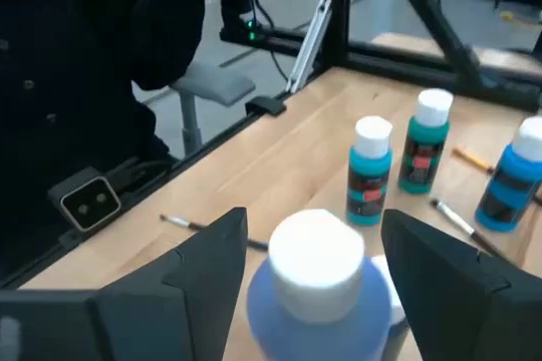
If this photo were flipped horizontally, would the teal bottle located at (429, 125) appear on the left or right side of the gripper?
[1] left
[2] right
1

If a photographer sorted just the teal bottle located at (429, 125) and the white cap located at (315, 244) into near and far layers, would the white cap located at (315, 244) go in the foreground or the background?
[1] the foreground
[2] the background
1

If you had to nudge the teal bottle located at (429, 125) into the gripper's reach, which direction, left or right, in the camera frame would you nudge it?
[1] left
[2] right
1

